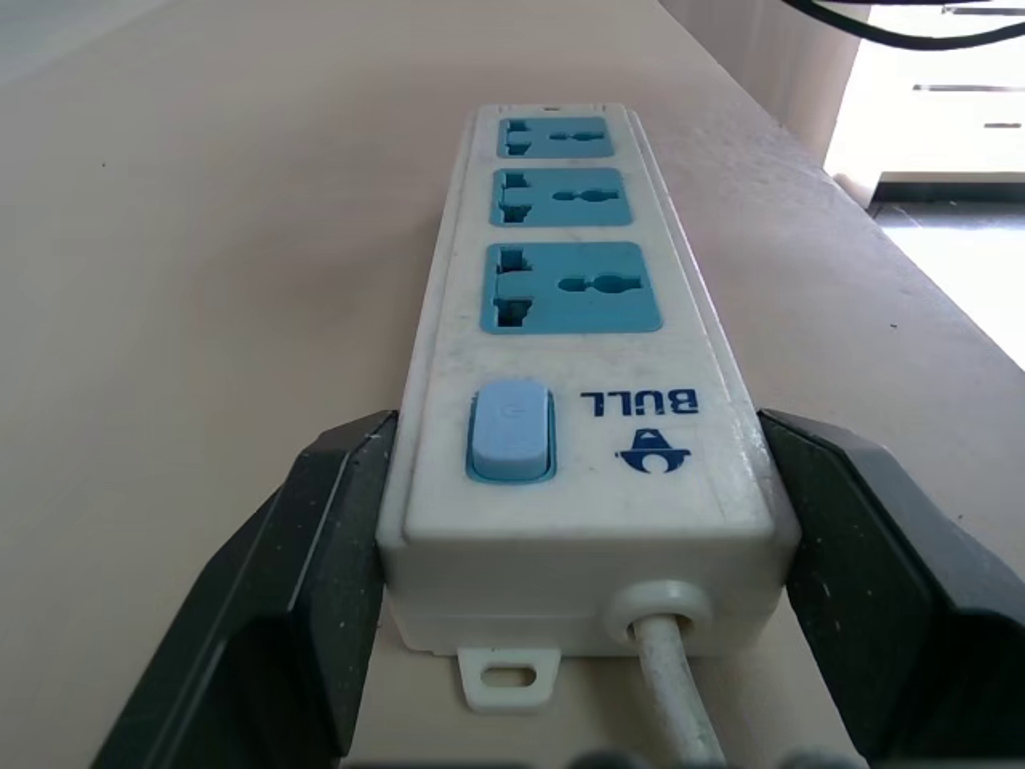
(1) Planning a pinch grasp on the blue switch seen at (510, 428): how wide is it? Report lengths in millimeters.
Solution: I'd put it at 12 millimeters.
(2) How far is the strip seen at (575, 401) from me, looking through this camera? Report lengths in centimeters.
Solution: 10.1 centimeters, roughly.
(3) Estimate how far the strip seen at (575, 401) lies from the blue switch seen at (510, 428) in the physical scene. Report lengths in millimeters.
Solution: About 14 millimeters.
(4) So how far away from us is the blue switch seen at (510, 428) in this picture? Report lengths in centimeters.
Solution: 9.2 centimeters, roughly.
